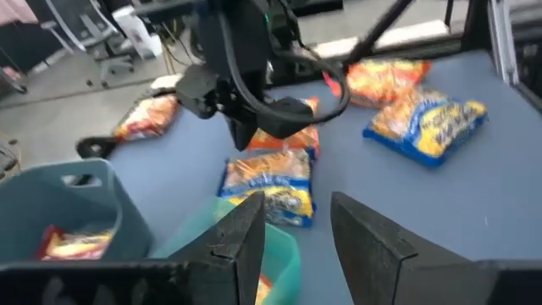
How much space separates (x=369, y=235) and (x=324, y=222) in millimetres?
262

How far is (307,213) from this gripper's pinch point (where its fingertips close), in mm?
217

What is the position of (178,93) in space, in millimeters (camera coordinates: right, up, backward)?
(-99, 64, -284)

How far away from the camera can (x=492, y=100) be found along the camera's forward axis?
398 mm

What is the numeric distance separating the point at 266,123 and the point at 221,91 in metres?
0.056

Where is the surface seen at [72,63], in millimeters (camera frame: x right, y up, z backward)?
(-3452, 1564, -4661)

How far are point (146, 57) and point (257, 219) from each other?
4.344 meters

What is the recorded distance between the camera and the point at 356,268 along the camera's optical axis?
81 mm

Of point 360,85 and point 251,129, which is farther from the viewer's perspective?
point 360,85

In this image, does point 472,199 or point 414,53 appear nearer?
point 472,199

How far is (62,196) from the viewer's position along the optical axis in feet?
1.228

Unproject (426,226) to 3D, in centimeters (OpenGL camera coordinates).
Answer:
(16.2, -7.6, -28.9)

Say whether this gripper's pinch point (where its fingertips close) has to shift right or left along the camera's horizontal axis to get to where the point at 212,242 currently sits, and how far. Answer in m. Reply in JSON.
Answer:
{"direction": "left", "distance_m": 0.024}

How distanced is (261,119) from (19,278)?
0.869 ft

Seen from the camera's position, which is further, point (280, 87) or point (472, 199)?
point (280, 87)

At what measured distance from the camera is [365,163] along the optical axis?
37.4 cm

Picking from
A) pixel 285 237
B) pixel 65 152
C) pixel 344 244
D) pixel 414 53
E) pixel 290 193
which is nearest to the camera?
pixel 344 244

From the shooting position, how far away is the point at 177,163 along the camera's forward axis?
1.587 ft

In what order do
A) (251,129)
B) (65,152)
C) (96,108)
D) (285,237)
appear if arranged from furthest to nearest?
(96,108)
(65,152)
(251,129)
(285,237)

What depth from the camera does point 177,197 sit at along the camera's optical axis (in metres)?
0.420

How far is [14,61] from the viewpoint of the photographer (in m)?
4.296

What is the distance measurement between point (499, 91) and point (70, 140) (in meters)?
3.169

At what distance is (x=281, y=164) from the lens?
358 mm

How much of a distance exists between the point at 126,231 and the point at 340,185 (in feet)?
0.867

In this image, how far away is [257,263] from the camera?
8.7 centimetres

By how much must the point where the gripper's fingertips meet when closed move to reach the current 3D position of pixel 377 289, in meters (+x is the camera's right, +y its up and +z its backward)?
(0.016, -0.015, 0.041)

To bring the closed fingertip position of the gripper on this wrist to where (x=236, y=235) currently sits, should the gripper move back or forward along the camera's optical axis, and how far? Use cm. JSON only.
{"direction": "back", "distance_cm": 4.0}
